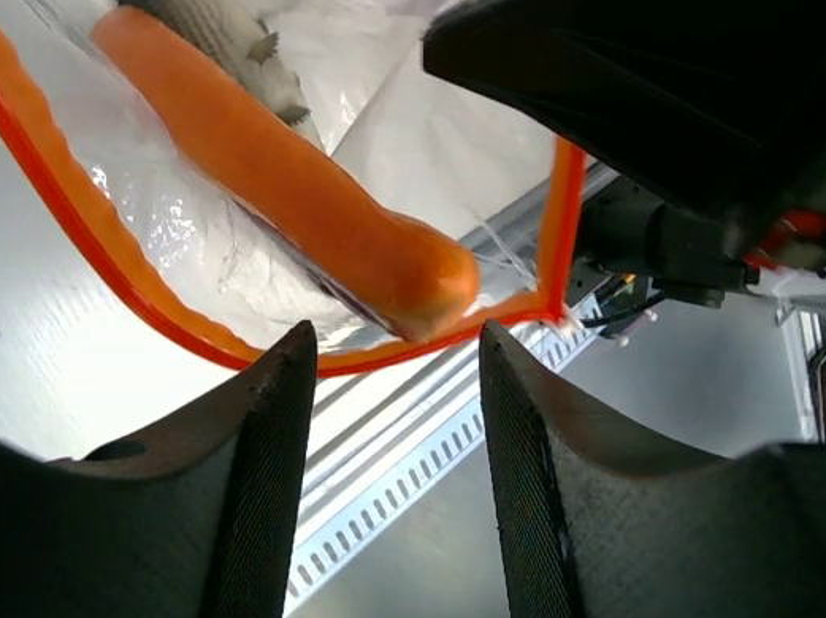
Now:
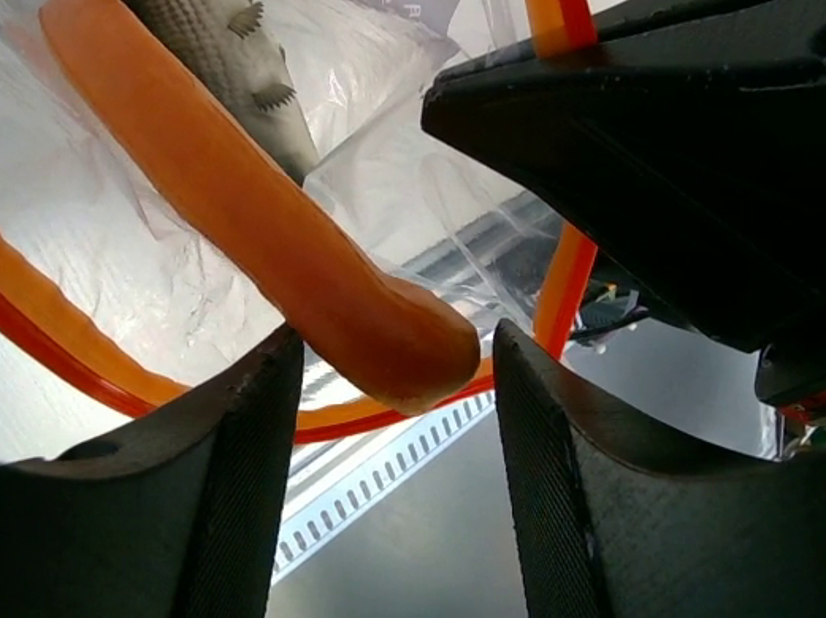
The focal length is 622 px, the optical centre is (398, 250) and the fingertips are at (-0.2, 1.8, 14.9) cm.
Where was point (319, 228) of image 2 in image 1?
[328, 171]
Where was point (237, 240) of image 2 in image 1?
[252, 184]
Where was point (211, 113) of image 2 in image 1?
[231, 88]
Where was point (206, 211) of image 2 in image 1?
[226, 164]
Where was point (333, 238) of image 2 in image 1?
[340, 178]
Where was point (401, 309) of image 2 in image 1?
[400, 229]
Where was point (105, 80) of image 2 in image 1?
[143, 71]
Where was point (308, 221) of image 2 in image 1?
[318, 166]
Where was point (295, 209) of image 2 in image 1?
[306, 158]
